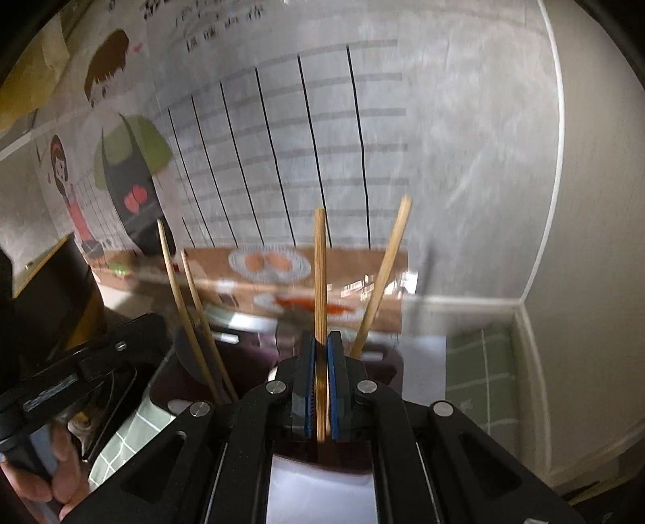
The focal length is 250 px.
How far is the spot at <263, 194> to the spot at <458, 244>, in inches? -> Estimated: 7.9 inches.
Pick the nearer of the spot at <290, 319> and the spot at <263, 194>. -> The spot at <263, 194> is closer.
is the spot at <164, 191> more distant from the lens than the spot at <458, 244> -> yep
